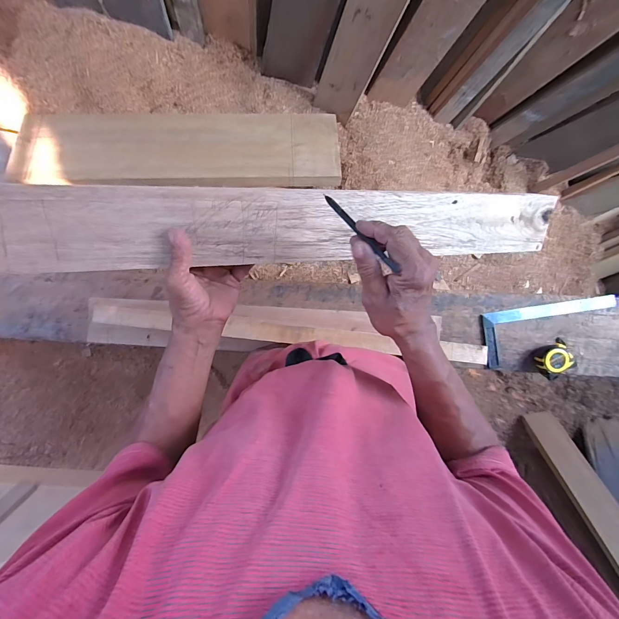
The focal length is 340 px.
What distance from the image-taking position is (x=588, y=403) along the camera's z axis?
1.249 meters

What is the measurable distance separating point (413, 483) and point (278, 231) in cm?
31.2

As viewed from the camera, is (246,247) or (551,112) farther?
(551,112)

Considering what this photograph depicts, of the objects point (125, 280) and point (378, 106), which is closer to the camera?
point (125, 280)

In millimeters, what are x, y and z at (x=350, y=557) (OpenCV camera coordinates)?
(25, 152, 205)

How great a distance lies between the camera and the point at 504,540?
0.242 metres

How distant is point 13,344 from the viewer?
148.5cm

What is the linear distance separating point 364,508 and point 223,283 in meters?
0.323

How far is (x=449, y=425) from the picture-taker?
39.6cm

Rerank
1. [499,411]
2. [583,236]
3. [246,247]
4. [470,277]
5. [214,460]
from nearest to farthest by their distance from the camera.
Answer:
[214,460] < [246,247] < [470,277] < [583,236] < [499,411]

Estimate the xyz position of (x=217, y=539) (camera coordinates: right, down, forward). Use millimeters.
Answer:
(-58, 145, 211)

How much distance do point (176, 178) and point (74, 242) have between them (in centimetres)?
52.7

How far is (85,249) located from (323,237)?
279 mm

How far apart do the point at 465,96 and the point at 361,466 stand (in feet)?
3.224

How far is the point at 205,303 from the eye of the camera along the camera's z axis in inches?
16.26

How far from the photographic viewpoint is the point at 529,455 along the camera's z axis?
4.137 feet

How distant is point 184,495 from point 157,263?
26.1cm

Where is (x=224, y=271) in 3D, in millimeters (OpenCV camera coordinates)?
(-117, -53, 462)

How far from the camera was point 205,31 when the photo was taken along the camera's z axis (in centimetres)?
82.6

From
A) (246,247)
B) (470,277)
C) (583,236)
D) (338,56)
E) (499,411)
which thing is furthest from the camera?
(499,411)

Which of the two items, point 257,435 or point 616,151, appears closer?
point 257,435

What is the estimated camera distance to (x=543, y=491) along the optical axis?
48.03 inches

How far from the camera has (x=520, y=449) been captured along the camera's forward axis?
1304 mm
